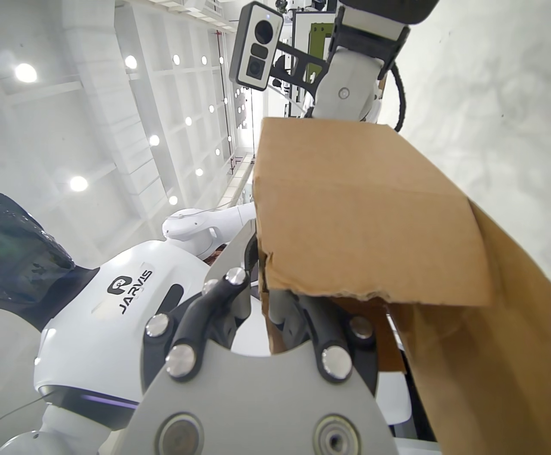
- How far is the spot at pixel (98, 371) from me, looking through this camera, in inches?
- 9.5 in
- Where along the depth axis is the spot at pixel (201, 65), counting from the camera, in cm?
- 612.6 cm
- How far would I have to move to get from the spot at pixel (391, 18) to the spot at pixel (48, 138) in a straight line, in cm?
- 514.4 cm
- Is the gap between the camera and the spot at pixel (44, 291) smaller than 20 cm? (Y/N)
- N
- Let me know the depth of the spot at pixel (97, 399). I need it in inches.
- 9.3 in
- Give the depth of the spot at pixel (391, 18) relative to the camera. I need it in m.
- 0.108 m
